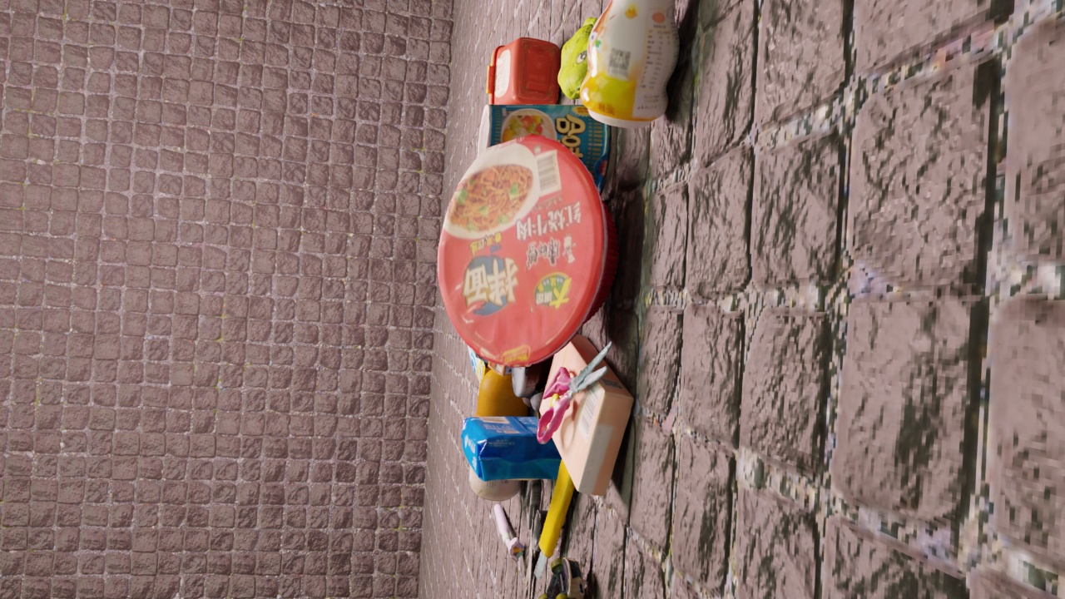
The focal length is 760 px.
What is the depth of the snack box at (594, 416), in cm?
64.6
